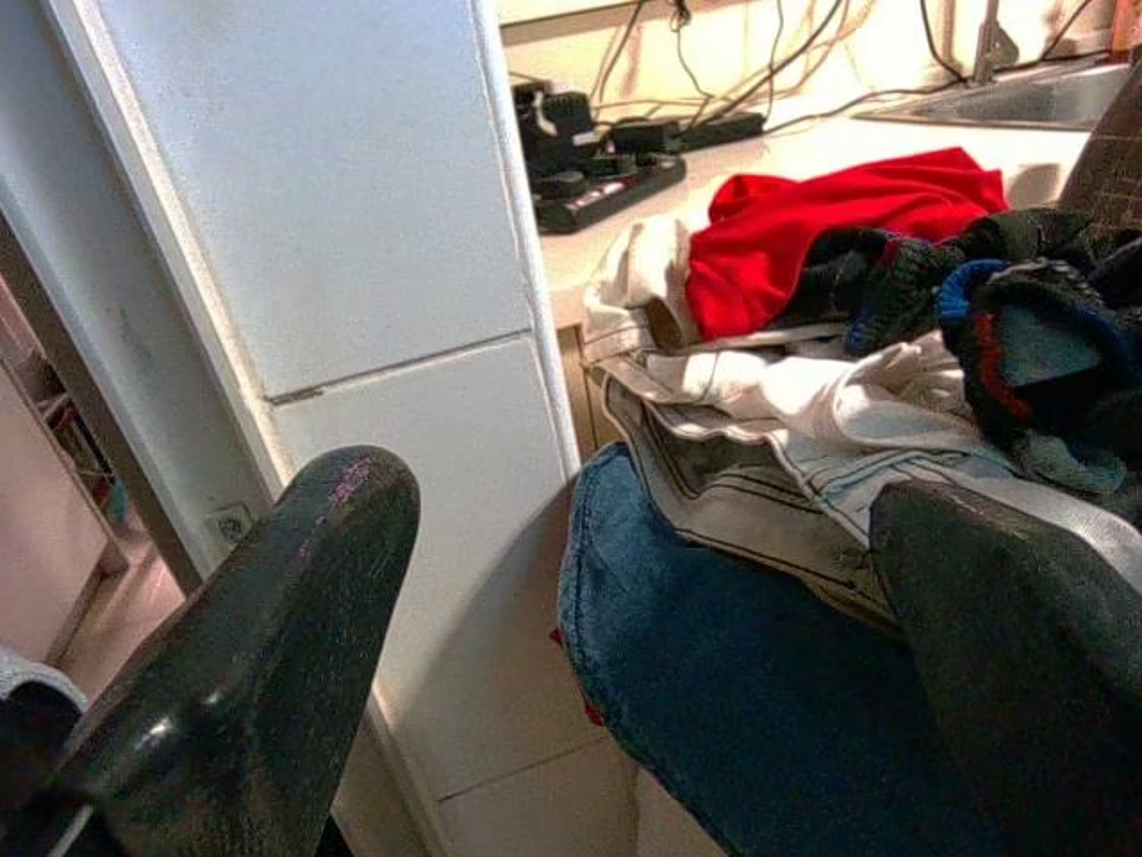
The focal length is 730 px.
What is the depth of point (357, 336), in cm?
29.8
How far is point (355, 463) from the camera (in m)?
0.088
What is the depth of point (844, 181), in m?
0.396
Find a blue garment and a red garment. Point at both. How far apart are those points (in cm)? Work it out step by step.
Blue garment: at (775, 713), depth ≈ 25.1 cm
Red garment: at (768, 218), depth ≈ 38.6 cm
Difference across the image ≈ 21.3 cm
Depth difference = 38.6 − 25.1 = 13.5 cm
Total distance = √(difference across the image² + depth difference²) = √(21.3² + 13.5²) = 25.2 cm
